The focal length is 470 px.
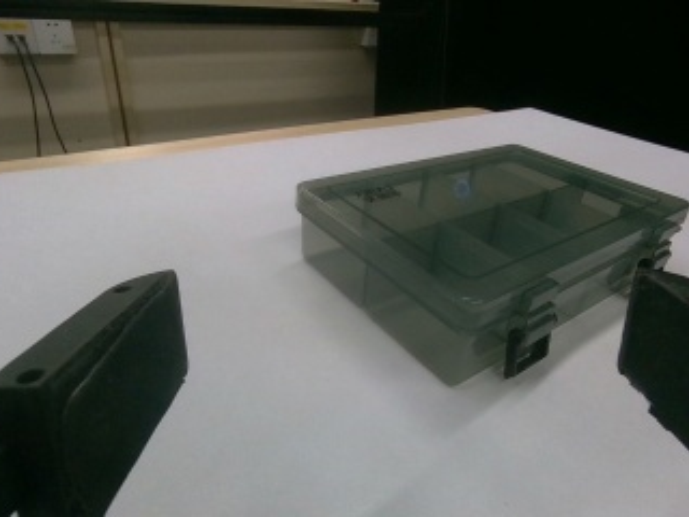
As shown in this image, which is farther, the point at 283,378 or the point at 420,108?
the point at 420,108

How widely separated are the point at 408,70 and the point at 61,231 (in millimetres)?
1418

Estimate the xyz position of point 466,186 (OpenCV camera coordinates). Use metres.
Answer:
(0.087, -0.052, 0.333)

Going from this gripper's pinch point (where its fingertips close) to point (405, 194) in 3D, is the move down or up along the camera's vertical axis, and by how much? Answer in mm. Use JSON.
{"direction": "up", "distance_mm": 50}

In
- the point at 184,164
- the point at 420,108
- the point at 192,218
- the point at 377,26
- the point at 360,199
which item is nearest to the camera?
the point at 360,199

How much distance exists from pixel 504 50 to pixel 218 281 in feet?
4.161

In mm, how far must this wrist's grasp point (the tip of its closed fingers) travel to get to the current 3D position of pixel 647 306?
52

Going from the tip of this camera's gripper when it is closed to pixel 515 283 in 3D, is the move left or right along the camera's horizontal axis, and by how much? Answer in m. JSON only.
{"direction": "right", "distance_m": 0.059}

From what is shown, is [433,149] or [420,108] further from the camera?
[420,108]

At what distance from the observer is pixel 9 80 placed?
118.3cm

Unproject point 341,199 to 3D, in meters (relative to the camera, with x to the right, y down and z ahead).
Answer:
(-0.002, -0.035, 0.274)

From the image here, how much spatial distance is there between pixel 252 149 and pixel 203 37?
1.203m

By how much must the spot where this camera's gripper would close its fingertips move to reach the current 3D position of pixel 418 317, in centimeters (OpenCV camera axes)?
(2.1, 1.9, 9.3)

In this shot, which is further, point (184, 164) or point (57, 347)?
point (184, 164)

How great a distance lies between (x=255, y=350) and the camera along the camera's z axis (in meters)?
0.215

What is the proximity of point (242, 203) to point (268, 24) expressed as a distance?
53.53 inches

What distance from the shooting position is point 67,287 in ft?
0.810

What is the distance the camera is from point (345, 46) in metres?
1.762

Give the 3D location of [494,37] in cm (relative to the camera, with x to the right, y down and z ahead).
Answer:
(41.7, -61.5, 128.6)

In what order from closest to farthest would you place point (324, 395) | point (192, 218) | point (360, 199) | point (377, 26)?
point (324, 395)
point (360, 199)
point (192, 218)
point (377, 26)

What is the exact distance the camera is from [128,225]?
1.003 feet

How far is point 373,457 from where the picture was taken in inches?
6.66

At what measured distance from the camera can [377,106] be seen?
65.86 inches

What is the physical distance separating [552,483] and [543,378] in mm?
54

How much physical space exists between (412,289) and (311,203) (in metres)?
0.084

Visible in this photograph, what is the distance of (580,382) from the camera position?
0.208 metres

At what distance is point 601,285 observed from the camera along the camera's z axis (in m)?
0.247
